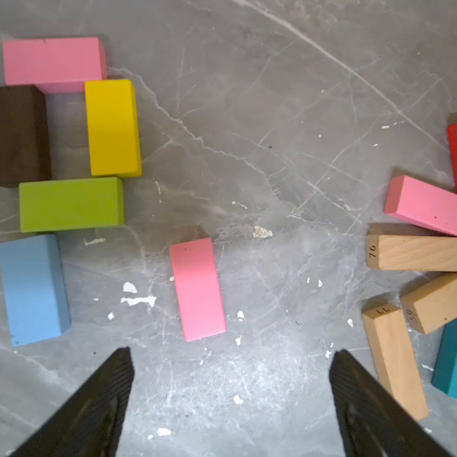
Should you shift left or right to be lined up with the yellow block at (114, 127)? left
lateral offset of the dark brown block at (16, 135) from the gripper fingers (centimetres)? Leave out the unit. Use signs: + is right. -13.4
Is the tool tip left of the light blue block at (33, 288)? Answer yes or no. No.
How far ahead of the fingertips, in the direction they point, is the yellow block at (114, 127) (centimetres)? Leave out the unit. 12.0
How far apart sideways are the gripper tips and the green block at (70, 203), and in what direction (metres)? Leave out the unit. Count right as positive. -0.100
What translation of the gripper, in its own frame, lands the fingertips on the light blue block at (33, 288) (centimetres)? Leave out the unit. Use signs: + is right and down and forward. [-12.0, 2.6, 6.5]
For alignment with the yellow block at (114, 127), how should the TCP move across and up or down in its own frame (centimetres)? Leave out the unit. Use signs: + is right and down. [-7.5, -5.6]
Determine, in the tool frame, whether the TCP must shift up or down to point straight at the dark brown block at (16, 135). up
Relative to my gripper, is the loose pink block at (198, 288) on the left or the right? left
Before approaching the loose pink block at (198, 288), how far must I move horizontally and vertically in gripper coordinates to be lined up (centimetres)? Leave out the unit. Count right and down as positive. [-1.9, 3.3]
